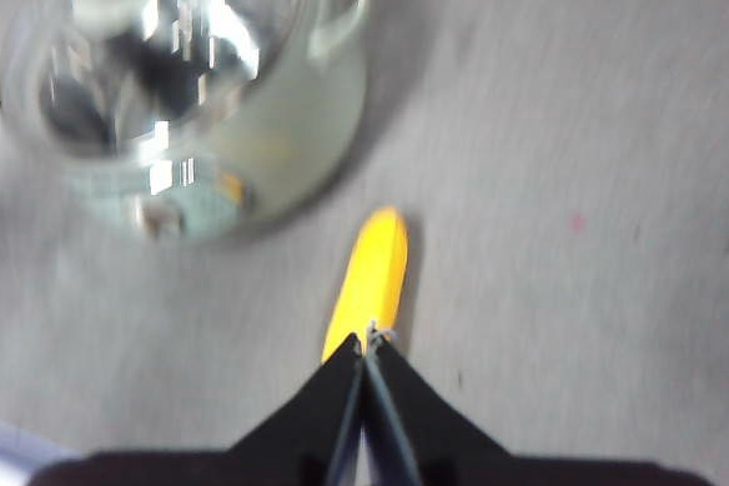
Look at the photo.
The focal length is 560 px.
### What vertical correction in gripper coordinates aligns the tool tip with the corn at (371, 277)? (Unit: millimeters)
Move 86mm down.

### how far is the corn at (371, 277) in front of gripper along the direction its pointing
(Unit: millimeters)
218mm ahead.

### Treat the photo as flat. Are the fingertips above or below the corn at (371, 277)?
The fingertips appear below the corn at (371, 277) in the photo.

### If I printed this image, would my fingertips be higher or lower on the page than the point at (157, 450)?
In the image, the fingertips appear higher than the point at (157, 450).

